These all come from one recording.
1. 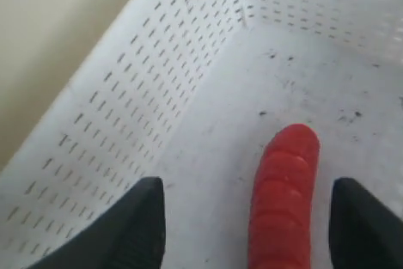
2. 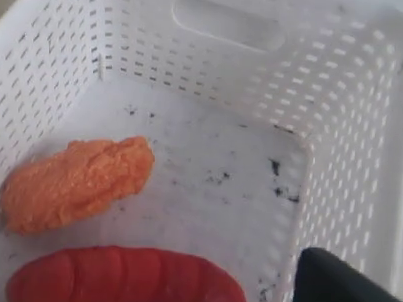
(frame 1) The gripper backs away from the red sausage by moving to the left.
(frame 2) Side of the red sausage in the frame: left.
